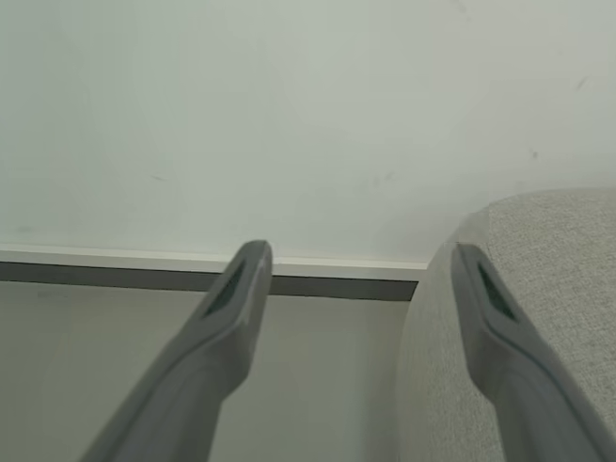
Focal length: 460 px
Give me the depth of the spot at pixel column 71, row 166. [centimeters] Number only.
63.4

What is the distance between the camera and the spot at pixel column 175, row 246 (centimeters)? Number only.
69.3

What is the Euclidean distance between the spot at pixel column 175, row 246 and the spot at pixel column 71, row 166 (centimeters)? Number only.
16.8

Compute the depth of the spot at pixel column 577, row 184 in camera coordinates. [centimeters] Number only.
55.5

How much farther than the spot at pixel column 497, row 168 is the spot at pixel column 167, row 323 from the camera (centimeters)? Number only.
12.2

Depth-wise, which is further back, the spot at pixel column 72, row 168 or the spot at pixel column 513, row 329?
spot at pixel column 72, row 168

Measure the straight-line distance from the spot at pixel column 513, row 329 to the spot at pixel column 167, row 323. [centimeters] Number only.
65.5

